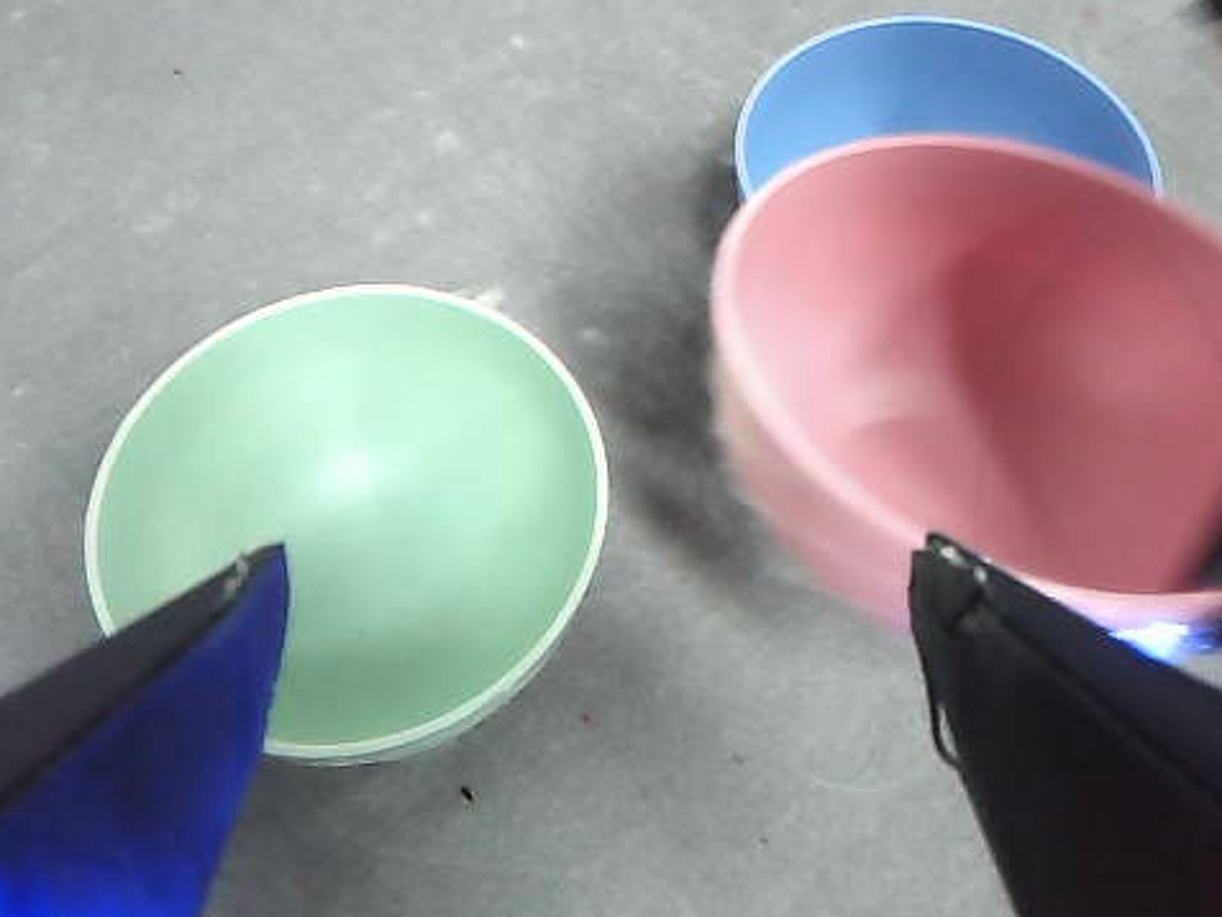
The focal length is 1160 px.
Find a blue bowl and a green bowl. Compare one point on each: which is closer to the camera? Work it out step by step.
Blue bowl: pixel (905, 73), depth ≈ 48.6 cm
Green bowl: pixel (393, 431), depth ≈ 40.8 cm
Comparison: 40.8 < 48.6
Closer: green bowl
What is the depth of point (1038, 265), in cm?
33.1
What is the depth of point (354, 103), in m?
0.53
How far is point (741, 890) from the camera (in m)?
0.35
